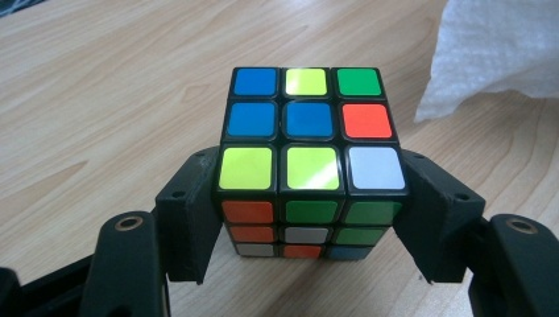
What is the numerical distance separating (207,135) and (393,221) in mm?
115

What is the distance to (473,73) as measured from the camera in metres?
0.120

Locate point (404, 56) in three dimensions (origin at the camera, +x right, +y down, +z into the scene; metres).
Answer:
(0.086, -0.071, 0.197)

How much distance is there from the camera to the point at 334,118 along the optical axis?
8.6cm

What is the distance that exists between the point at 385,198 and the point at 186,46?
0.193m

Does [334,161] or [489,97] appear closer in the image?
[334,161]

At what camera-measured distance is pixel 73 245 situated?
0.134 meters

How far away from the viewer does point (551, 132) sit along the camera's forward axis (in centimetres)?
15.9

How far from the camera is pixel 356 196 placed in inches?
2.83

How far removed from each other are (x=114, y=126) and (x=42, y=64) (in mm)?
94

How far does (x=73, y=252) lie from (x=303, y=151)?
12.4 centimetres

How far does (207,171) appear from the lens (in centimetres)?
7.7

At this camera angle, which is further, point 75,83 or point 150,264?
point 75,83

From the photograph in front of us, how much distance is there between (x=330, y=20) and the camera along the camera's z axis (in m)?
0.222

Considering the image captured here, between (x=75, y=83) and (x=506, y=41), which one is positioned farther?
(x=75, y=83)

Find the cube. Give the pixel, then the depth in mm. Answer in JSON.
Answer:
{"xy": [306, 139], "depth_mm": 82}

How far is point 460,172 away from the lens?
0.147 meters

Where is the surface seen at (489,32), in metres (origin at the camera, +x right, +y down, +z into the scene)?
(0.084, -0.051, 0.113)
